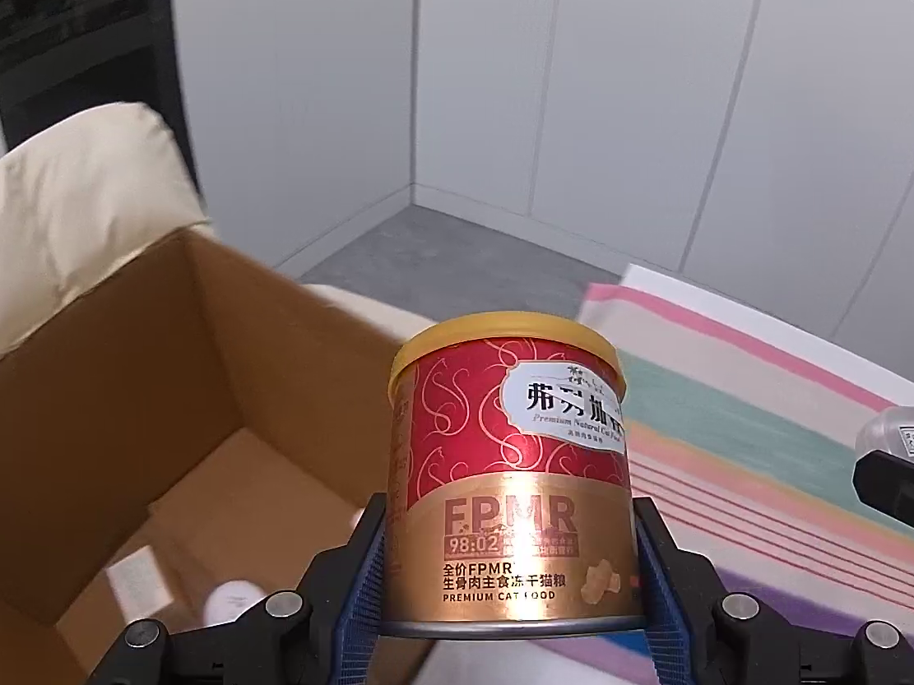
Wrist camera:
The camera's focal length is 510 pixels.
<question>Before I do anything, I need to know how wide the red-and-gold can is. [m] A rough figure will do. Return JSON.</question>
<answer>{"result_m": 0.05}</answer>
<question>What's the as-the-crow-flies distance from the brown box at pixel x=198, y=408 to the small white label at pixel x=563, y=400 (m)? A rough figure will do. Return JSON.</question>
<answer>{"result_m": 0.39}</answer>
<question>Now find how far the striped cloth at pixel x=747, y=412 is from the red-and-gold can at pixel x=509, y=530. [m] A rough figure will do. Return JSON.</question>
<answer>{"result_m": 0.45}</answer>
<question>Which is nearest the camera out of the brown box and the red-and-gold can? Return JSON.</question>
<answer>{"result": "red-and-gold can"}</answer>
